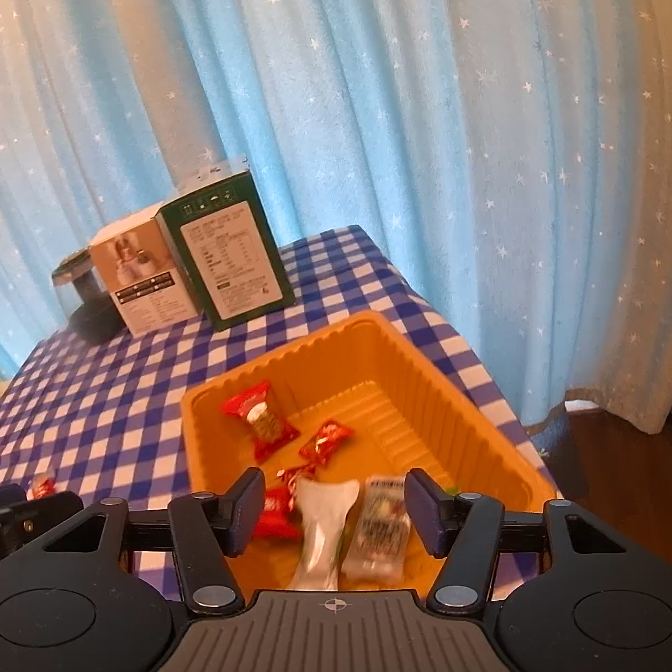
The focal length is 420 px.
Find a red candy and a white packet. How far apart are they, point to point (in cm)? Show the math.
Red candy: pixel (322, 445), depth ≈ 36.1 cm
White packet: pixel (377, 550), depth ≈ 26.8 cm
Gap across the image ≈ 7.2 cm
Depth gap = 36.1 − 26.8 = 9.3 cm
Total distance = √(gap across the image² + depth gap²) = √(7.2² + 9.3²) = 11.8 cm
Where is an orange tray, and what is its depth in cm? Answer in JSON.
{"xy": [355, 371], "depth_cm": 42.4}
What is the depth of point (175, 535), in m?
0.075
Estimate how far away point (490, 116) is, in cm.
61.4
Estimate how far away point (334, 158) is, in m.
0.702
